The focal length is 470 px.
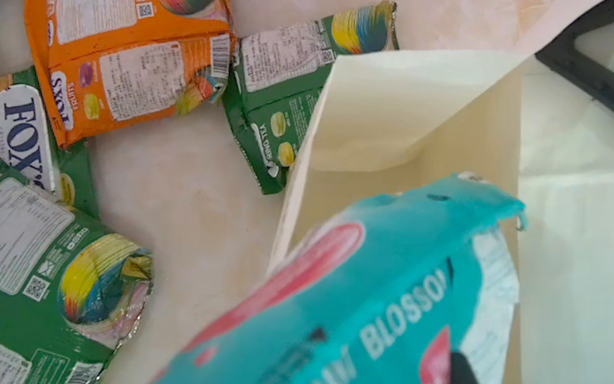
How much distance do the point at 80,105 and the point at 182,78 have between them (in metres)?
0.075

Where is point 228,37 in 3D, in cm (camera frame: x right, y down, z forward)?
(-6.2, -11.9, 38.9)

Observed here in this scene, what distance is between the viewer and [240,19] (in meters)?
0.424

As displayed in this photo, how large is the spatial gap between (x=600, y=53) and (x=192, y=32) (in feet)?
1.032

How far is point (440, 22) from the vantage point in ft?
1.353

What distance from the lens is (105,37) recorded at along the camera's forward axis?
384 millimetres

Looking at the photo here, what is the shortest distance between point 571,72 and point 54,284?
1.118 ft

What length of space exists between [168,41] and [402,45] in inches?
7.66

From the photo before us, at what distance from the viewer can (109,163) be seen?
0.412m

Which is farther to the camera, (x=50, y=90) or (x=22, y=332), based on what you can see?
(x=50, y=90)

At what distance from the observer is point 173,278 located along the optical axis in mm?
396

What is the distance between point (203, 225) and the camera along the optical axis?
400 mm

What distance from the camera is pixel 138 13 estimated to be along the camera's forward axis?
386 millimetres

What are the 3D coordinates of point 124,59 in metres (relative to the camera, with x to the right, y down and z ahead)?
(-0.136, -0.098, 0.382)

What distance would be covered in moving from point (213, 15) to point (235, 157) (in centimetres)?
10.9

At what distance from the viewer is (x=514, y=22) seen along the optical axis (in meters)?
0.408

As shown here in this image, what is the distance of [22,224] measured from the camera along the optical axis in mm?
368

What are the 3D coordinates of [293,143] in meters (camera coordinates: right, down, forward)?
(-0.008, -0.036, 0.360)

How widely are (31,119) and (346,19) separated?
25.1cm
